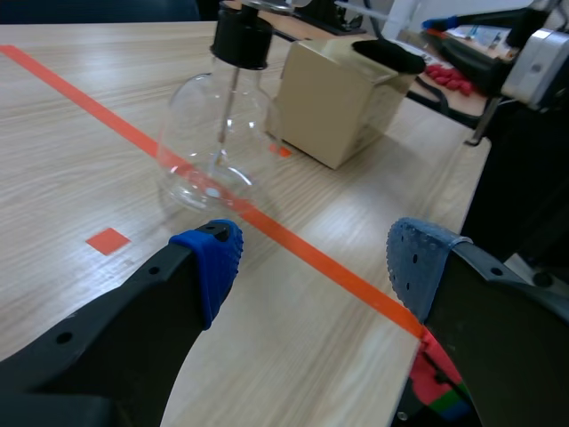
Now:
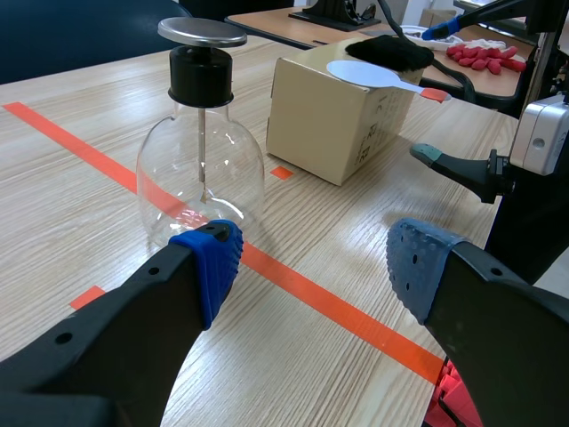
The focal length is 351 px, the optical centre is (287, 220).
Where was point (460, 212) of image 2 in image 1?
[436, 206]
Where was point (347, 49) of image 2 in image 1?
[353, 45]
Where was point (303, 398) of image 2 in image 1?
[310, 340]
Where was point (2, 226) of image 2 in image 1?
[8, 162]
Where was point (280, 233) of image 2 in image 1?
[283, 202]
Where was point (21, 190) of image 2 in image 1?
[25, 131]
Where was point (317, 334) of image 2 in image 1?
[320, 290]
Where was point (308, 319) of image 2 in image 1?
[311, 277]
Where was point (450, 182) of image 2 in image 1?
[428, 181]
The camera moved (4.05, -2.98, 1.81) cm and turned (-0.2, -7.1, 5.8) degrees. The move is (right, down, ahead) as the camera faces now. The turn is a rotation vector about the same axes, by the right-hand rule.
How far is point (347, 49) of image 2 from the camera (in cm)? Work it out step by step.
Same point in image 1: (353, 45)
Lens distortion: small
Corrected for the turn = (353, 45) rotated by (0.2, 7.1, -5.8) degrees = (380, 30)
Parallax in x = 380 - 347 = 33 px
Pixels from centre = 380 - 287 = 93 px
Depth = (focal length * move right - pixels from centre * move ahead) / parallax = (351 * 4.05 - 93 * 1.81) / 33 = (1421.55 - 168.33) / 33 = 1253.22 / 33 = 38.0 cm
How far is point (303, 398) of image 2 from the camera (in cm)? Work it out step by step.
Same point in image 1: (310, 340)
Lens distortion: small
Corrected for the turn = (310, 340) rotated by (0.2, 7.1, -5.8) degrees = (366, 336)
Parallax in x = 366 - 303 = 63 px
Pixels from centre = 366 - 287 = 79 px
Depth = (focal length * move right - pixels from centre * move ahead) / parallax = (351 * 4.05 - 79 * 1.81) / 63 = (1421.55 - 142.99) / 63 = 1278.56 / 63 = 20.3 cm
